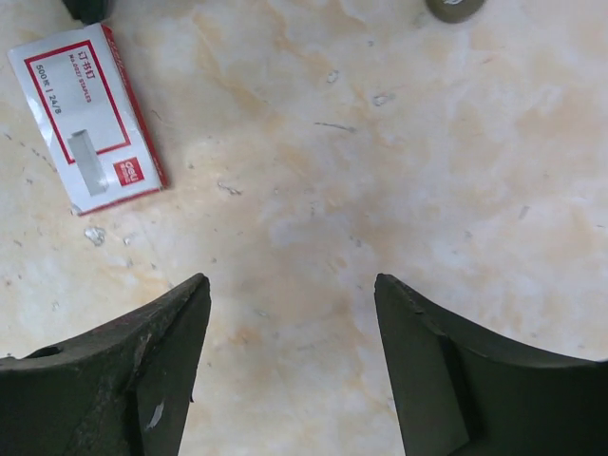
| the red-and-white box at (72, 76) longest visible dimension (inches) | 2.7 |
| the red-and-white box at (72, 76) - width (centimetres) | 3.9 |
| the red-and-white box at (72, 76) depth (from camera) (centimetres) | 14.7 |
